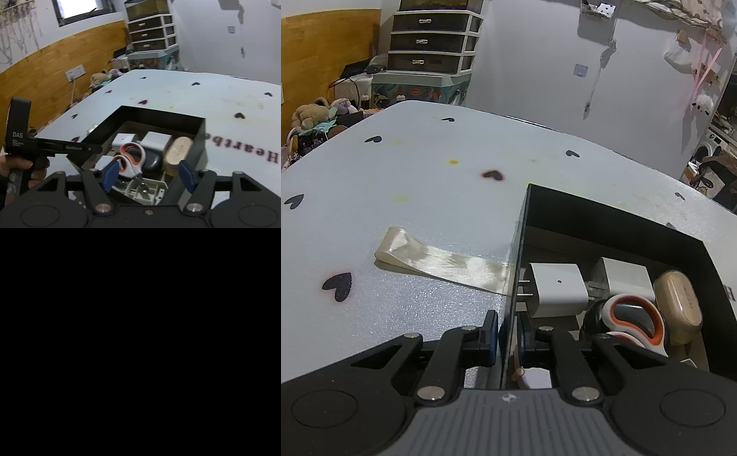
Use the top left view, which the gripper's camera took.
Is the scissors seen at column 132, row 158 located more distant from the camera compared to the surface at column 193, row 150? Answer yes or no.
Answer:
yes
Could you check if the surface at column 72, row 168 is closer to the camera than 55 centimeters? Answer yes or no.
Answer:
yes
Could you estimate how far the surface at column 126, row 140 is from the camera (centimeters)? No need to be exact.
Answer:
32 centimeters
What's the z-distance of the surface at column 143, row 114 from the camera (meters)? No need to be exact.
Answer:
0.34 meters
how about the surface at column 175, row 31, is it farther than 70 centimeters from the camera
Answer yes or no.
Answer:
yes
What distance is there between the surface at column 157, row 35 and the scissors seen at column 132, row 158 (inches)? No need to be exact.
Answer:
42 inches
